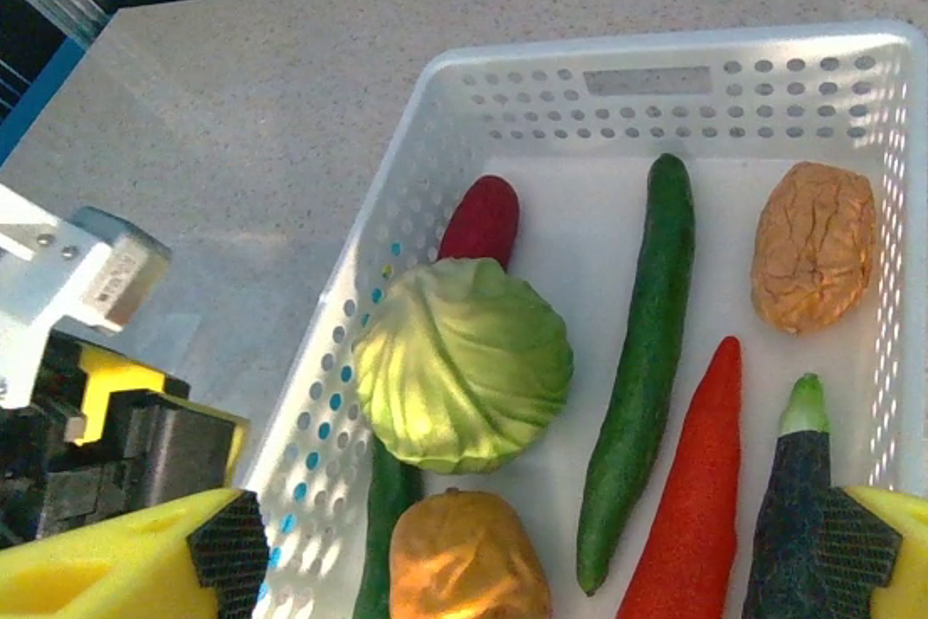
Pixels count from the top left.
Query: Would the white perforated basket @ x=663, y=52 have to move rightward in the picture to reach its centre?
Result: no
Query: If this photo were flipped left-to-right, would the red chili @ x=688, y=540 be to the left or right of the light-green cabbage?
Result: left
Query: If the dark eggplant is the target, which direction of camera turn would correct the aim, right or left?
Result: right
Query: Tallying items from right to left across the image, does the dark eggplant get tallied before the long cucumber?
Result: yes
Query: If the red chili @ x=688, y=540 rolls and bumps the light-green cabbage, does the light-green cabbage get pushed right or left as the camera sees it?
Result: left
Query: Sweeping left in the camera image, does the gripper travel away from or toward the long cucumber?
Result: away from
